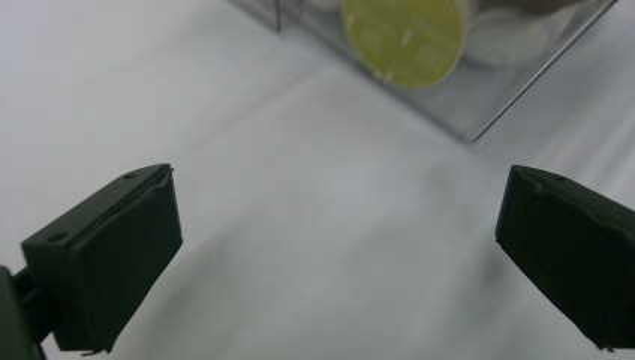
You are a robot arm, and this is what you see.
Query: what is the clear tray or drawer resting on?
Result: a white surface
Query: how far apart the spot at (150, 54) and the yellow-green capsule seen at (405, 35)
In inches, please. Answer in JSON.
Result: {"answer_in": 4.7}
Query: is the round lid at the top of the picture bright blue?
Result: no, it's yellow-green.
Query: Could you estimate how far the yellow-green capsule seen at (405, 35) is from the camera? In inches, please. Answer in JSON.
Result: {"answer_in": 4.6}
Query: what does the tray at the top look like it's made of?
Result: it looks like clear plastic.
Query: What distance is the spot at (150, 54) from the camera at? In inches, please. Answer in JSON.
Result: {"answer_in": 6.1}
